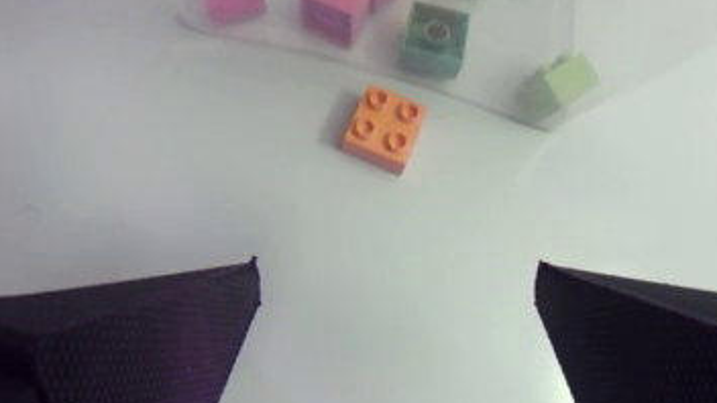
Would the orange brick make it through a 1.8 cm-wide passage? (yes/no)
No
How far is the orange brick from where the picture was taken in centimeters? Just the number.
21.5
